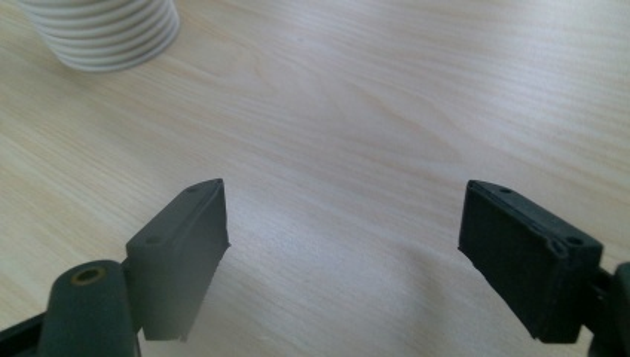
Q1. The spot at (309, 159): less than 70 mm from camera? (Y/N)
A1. N

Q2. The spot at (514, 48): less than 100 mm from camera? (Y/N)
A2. N

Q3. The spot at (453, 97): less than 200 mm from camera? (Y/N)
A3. Y

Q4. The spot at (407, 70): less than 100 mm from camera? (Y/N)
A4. N

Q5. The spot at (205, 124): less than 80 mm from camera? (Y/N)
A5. N

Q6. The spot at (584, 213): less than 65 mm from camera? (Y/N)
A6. N

